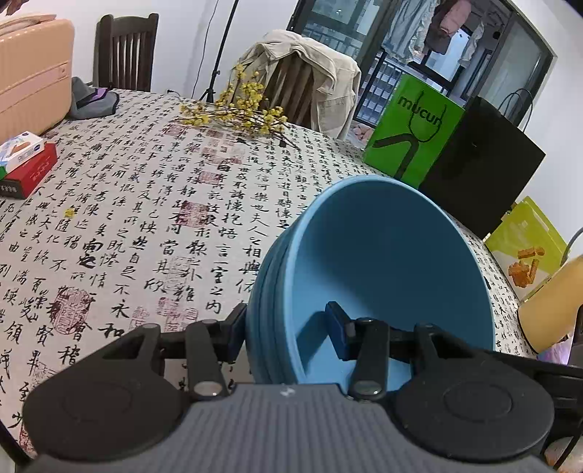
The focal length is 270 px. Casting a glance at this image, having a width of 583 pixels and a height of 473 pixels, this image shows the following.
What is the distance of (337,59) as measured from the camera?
3.583 feet

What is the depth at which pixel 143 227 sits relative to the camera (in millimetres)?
314

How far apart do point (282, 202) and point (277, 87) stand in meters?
1.03

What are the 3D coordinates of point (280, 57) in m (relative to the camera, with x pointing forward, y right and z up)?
(1.062, -0.040, 0.865)

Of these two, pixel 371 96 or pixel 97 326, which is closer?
pixel 97 326

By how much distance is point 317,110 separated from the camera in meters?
1.24

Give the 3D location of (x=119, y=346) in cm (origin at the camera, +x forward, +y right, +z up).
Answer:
(7.4, -5.7, -3.5)

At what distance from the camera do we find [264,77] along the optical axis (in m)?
1.13

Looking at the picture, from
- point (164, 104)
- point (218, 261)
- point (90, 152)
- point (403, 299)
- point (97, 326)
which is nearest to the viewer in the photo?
point (403, 299)

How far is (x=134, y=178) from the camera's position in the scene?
369 millimetres

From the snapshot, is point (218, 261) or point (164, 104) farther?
point (164, 104)

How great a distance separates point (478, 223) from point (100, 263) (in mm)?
881

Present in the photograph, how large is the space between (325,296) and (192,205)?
0.27 metres

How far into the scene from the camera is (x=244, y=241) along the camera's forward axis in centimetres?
35.7

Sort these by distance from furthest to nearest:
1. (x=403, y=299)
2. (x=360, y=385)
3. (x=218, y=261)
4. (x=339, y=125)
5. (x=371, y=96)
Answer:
1. (x=371, y=96)
2. (x=339, y=125)
3. (x=218, y=261)
4. (x=403, y=299)
5. (x=360, y=385)

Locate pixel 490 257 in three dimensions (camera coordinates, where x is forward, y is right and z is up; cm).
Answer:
(62.1, 57.4, -4.3)

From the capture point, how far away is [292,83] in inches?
47.09

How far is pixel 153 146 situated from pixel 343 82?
105.9 cm

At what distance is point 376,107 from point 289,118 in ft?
9.67

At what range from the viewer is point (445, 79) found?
3.06m

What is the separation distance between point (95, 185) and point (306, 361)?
38.4cm

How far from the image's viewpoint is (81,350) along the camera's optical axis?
186mm

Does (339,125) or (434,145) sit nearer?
(434,145)
